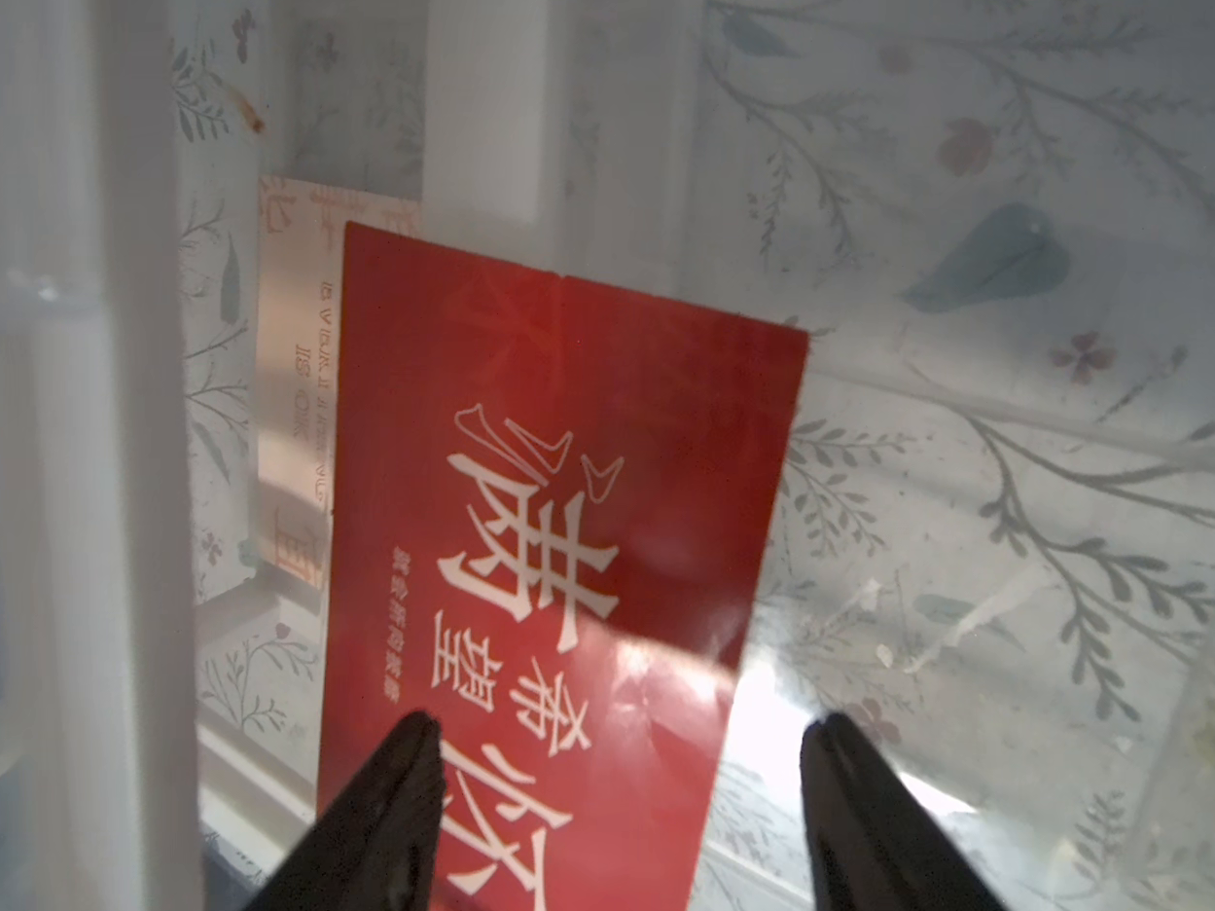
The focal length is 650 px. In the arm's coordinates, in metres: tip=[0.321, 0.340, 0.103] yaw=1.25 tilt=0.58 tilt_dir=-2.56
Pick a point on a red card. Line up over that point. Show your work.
Red card: pixel (566, 419)
Where the gripper would land: (669, 706)
Error right in the picture ~ -0.019 m
Error up in the picture ~ 0.043 m
Picture right, in the arm's axes = (cos(yaw), sin(yaw)) = (cos(1.25), sin(1.25)) = (0.315, 0.949)
Picture up, in the arm's axes = (-sin(yaw), cos(yaw)) = (-0.949, 0.315)
Move = error right * picture right + error up * picture up = -0.019 * (0.315, 0.949) + 0.043 * (-0.949, 0.315) = (-0.047, -0.004) m
Target = tip + move = (0.321, 0.340) + (-0.047, -0.004) = (0.274, 0.336) m
Distance to move = sqrt((-0.047)**2 + (-0.004)**2) = 0.047 m
Lined up before the move (within 0.02 m)? 0.047 >= 0.02, so no
